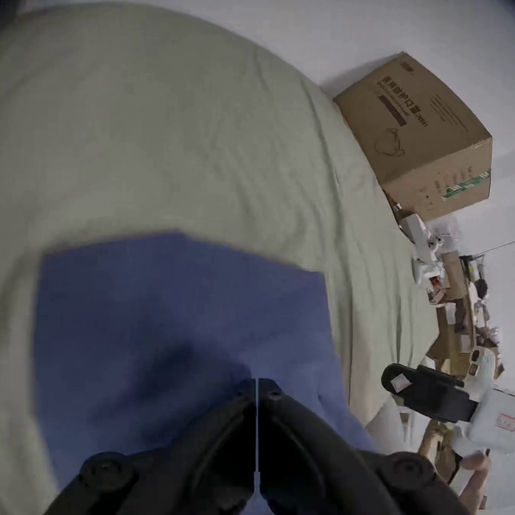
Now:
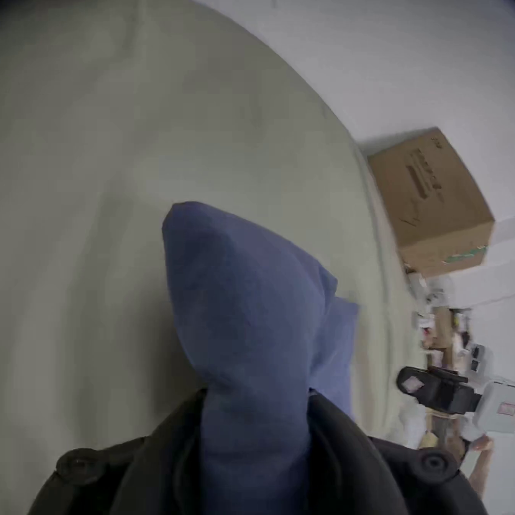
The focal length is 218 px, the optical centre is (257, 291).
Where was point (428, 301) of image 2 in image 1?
[431, 246]
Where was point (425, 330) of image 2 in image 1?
[432, 280]
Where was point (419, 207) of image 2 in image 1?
[399, 136]
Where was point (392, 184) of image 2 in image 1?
[365, 117]
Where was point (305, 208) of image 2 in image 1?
[131, 122]
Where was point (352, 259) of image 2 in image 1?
[249, 172]
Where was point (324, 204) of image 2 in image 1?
[187, 114]
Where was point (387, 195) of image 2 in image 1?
[360, 130]
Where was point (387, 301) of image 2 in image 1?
[355, 238]
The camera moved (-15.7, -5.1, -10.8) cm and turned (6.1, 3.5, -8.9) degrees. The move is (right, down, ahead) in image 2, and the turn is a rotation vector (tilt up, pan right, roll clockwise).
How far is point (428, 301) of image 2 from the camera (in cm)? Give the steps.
Match in image 1: (431, 246)
Lens distortion: too large to triangulate
Depth by eye ~ 91.8 cm
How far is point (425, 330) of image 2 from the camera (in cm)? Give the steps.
Match in image 1: (432, 280)
Lens distortion: too large to triangulate
Depth by eye ~ 106.9 cm
